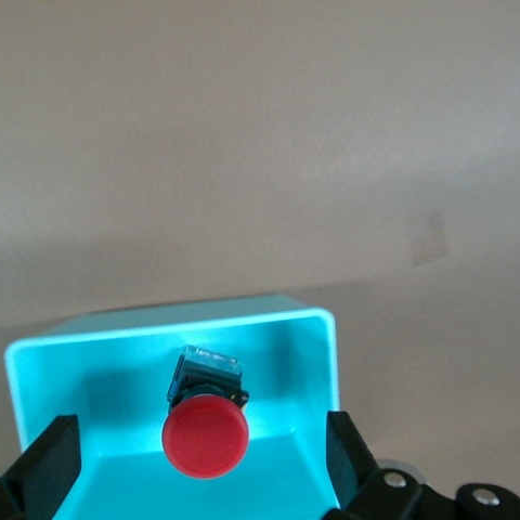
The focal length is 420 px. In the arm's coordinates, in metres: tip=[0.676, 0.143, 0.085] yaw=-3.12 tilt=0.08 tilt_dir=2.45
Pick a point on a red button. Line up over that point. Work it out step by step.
Red button: at (205, 436)
Where the gripper would land: (205, 403)
Error right in the picture: about 0.000 m
Error up in the picture: about -0.012 m
Picture right, in the arm's axes = (cos(yaw), sin(yaw)) = (cos(-3.12), sin(-3.12)) = (-1.000, -0.022)
Picture up, in the arm's axes = (-sin(yaw), cos(yaw)) = (0.022, -1.000)
Move = error right * picture right + error up * picture up = 0.000 * (-1.000, -0.022) + (-0.012) * (0.022, -1.000) = (0.000, 0.012) m
Target = tip + move = (0.676, 0.143) + (0.000, 0.012) = (0.676, 0.155) m
Length of the move = sqrt(0.000^2 + 0.012^2) = 0.012 m
Lined up to begin with (within 0.02 m)? 0.012 < 0.02, so yes
